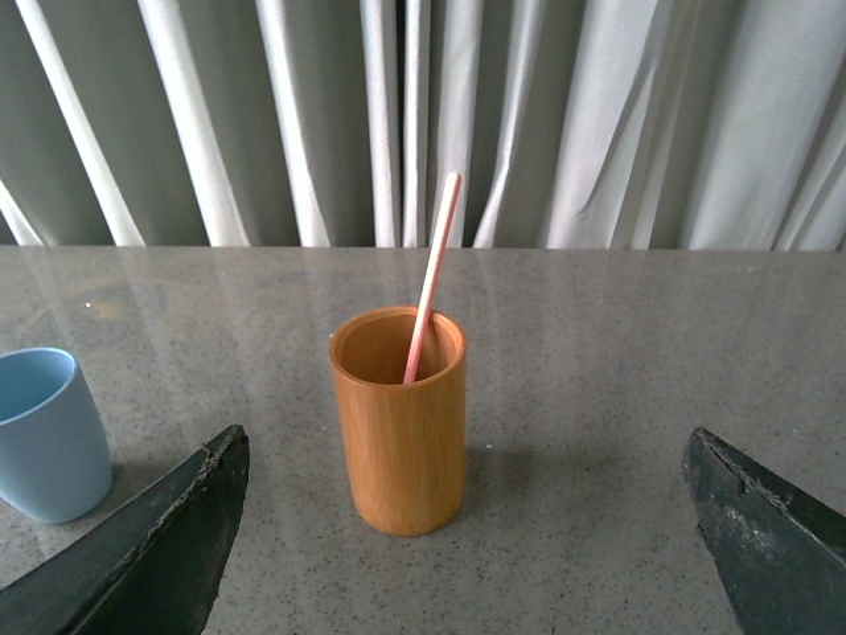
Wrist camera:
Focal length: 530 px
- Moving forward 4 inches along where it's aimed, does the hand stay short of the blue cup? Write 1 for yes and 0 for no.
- 1
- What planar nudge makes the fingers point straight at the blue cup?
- 9.2 inches to the left; 6.2 inches down
